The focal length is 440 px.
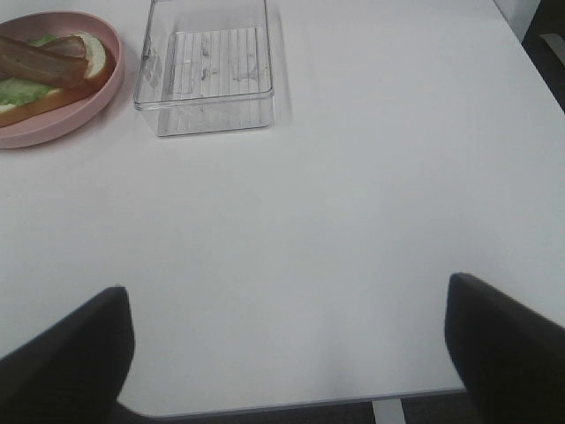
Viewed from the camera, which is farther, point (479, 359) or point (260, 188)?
point (260, 188)

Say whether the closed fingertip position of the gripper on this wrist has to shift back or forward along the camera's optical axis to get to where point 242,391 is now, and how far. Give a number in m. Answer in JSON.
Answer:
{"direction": "forward", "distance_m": 0.188}

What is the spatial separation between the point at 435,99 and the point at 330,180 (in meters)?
0.149

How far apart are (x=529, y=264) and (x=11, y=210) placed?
445 mm

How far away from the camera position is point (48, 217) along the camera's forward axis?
15.79 inches

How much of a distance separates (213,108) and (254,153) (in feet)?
0.189

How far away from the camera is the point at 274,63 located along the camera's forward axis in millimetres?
502

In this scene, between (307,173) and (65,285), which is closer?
(65,285)

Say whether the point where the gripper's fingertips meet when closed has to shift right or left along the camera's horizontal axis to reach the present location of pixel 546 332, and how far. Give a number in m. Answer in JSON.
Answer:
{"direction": "right", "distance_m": 0.051}

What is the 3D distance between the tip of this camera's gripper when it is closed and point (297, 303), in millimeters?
227

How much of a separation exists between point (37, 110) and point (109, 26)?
5.00 inches

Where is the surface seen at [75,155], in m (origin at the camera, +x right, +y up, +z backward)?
(-0.206, 0.041, -0.441)

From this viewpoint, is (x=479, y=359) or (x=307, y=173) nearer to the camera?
(x=479, y=359)

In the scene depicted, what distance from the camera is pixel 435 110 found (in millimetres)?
444

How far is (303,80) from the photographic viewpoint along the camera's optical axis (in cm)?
48.3

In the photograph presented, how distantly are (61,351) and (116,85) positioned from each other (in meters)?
0.436

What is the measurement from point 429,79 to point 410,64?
30mm

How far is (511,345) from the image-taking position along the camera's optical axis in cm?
9.1

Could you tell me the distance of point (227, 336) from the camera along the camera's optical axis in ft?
1.082

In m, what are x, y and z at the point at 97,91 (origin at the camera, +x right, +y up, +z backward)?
(-0.202, 0.115, -0.485)

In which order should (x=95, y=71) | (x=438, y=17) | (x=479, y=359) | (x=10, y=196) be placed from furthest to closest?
(x=438, y=17), (x=95, y=71), (x=10, y=196), (x=479, y=359)

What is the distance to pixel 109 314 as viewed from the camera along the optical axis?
10.5cm

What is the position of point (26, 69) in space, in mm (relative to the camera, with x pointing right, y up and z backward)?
(-270, 134, -471)

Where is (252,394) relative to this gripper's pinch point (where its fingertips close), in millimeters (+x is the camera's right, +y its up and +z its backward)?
(-21, -105, -187)

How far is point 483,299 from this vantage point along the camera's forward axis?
10.1 centimetres

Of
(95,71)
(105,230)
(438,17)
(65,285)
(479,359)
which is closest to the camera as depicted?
(479,359)

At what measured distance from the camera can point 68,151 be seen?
1.462ft
